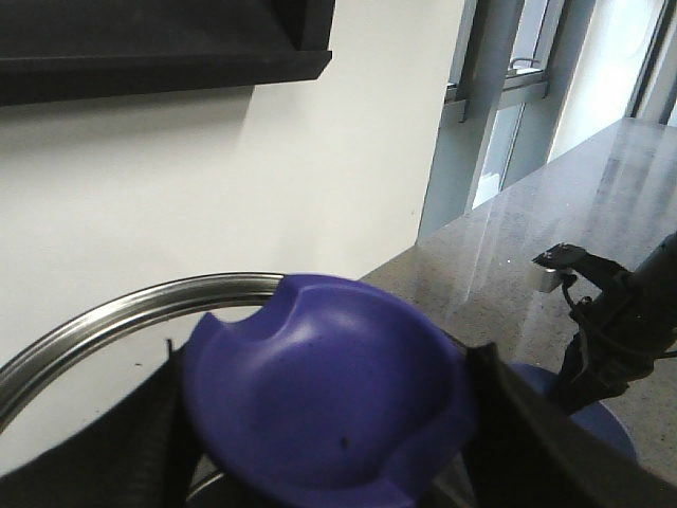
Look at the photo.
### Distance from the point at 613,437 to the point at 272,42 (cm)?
41.8

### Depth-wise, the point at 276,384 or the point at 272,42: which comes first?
point at 276,384

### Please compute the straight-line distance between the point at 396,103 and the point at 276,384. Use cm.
57.8

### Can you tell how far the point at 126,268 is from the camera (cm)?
40.5

